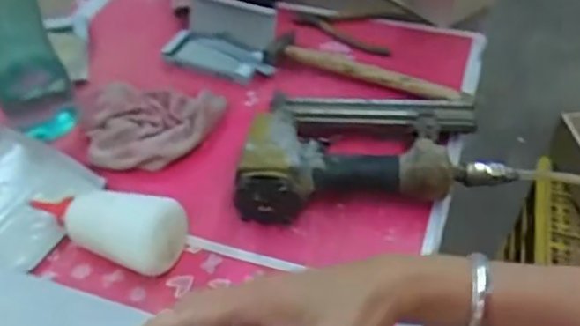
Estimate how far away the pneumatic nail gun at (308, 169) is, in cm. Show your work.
Endpoints: (239, 158), (451, 164)
Real size ≈ 20.6 cm
Size in the image = √((451 - 239)² + (164 - 158)²) = 212 px
Focal length ≈ 580 px
Depth = focal length × real size / size in the image = 580 × 20.6 / 212 = 56.4 cm
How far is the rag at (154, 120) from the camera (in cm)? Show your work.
Endpoints: (80, 103), (227, 106)
Real size ≈ 15.7 cm
Size in the image = √((227 - 80)² + (106 - 103)²) = 147 px
Depth = focal length × real size / size in the image = 580 × 15.7 / 147 = 61.9 cm
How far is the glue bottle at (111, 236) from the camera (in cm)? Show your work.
Endpoints: (30, 204), (188, 223)
Real size ≈ 14.1 cm
Size in the image = √((188 - 30)² + (223 - 204)²) = 159 px
Depth = focal length × real size / size in the image = 580 × 14.1 / 159 = 51.4 cm
